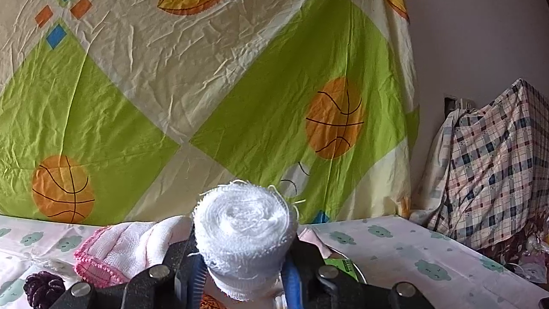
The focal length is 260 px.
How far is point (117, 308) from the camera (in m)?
0.065
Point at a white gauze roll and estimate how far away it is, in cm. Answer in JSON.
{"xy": [246, 226], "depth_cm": 8.4}
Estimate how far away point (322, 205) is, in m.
0.525
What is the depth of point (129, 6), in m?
0.397
